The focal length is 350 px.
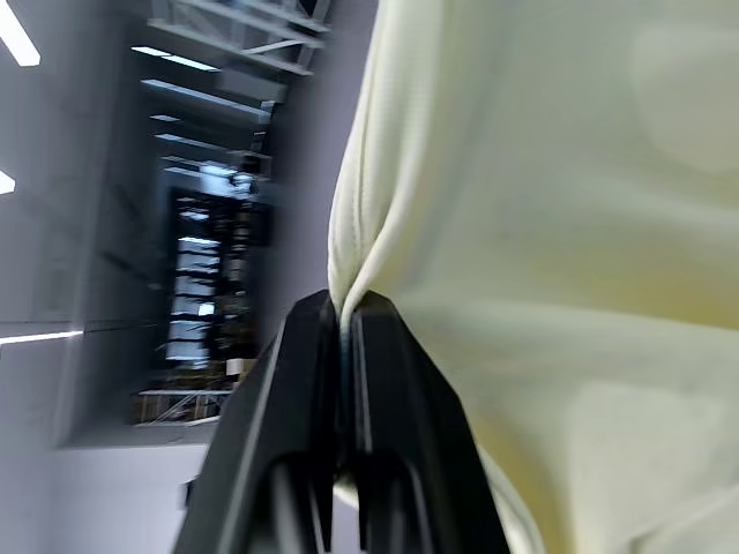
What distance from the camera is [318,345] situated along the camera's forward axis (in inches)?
2.64

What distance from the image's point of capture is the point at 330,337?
71 millimetres

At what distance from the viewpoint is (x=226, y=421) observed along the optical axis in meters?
0.06

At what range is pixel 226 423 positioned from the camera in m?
0.06

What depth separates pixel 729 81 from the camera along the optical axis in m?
0.13

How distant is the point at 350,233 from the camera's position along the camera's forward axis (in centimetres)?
8.0

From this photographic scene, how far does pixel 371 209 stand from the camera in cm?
8.1
